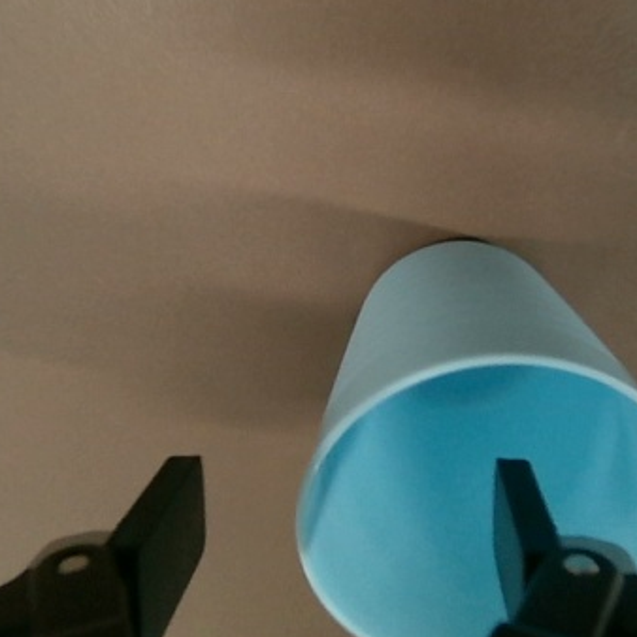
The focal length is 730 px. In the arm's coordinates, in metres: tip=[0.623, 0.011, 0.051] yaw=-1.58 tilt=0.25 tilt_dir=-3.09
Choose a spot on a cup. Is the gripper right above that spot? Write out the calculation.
Cup: at (389, 521)
Spot straight below the gripper: (346, 518)
Error right in the picture ≈ 0.009 m
Error up in the picture ≈ -0.007 m
Picture right, in the arm's axes = (cos(yaw), sin(yaw)) = (cos(-1.58), sin(-1.58)) = (-0.009, -1.000)
Picture up, in the arm's axes = (-sin(yaw), cos(yaw)) = (1.000, -0.009)
Move = error right · picture right + error up · picture up = 0.009 · (-0.009, -1.000) + (-0.007) · (1.000, -0.009) = (-0.007, -0.009) m
New position = tip + move = (0.623, 0.011) + (-0.007, -0.009) = (0.616, 0.002) m
Distance to move = √((-0.007)² + (-0.009)²) = 0.011 m
Lined up (within 0.02 m)? 0.011 < 0.02, so yes
